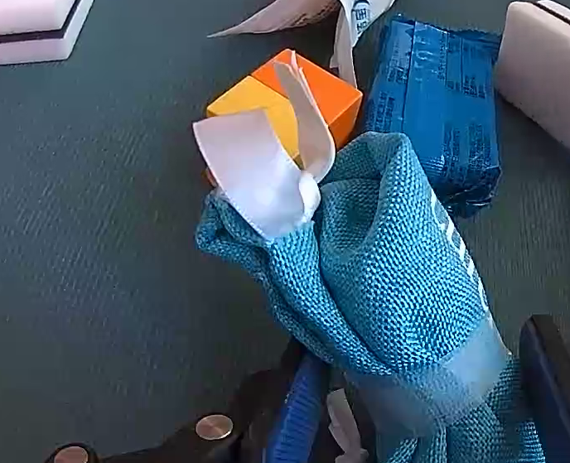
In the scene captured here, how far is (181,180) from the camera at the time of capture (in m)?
0.17

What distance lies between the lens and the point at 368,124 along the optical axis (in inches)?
6.37

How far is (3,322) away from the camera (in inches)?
5.35

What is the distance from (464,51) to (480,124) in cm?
4.1

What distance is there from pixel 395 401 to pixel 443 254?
3.0cm

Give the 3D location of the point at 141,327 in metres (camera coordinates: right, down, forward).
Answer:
(-0.042, 0.027, 0.140)

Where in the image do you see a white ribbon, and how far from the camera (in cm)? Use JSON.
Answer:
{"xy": [260, 168], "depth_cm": 9.3}

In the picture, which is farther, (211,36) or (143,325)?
(211,36)

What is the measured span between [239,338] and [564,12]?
0.567 ft

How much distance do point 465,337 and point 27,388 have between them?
116 mm

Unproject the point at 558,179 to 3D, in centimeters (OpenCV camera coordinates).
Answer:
(10.7, -2.0, 18.0)

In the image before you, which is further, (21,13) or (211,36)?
(211,36)

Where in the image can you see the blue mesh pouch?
(381, 285)

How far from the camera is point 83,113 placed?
0.18m

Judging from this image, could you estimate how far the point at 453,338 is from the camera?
89 mm

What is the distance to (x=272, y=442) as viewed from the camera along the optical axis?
0.261 feet

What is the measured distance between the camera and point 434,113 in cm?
16.2

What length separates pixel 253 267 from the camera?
0.09 m
